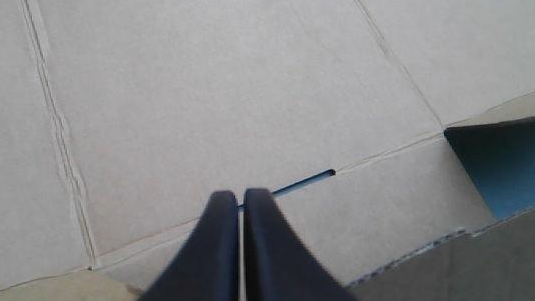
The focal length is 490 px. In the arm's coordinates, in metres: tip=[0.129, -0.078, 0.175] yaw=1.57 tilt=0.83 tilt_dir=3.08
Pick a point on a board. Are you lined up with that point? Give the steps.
Board: pixel (222, 31)
Where the gripper would land, going straight down: (226, 280)
Gap right in the picture: about 0.000 m
Gap up in the picture: about 0.133 m
Picture right, in the arm's axes = (cos(yaw), sin(yaw)) = (cos(1.57), sin(1.57)) = (0.001, 1.000)
Picture up, in the arm's axes = (-sin(yaw), cos(yaw)) = (-1.000, 0.001)
Move = gap right * picture right + gap up * picture up = 0.000 * (0.001, 1.000) + 0.133 * (-1.000, 0.001) = (-0.133, 0.000) m
New position = tip + move = (0.129, -0.078) + (-0.133, 0.000) = (-0.004, -0.078) m
Length of the move = sqrt((-0.133)^2 + 0.000^2) = 0.133 m
Lined up (within 0.02 m)? 0.133 >= 0.02, so no
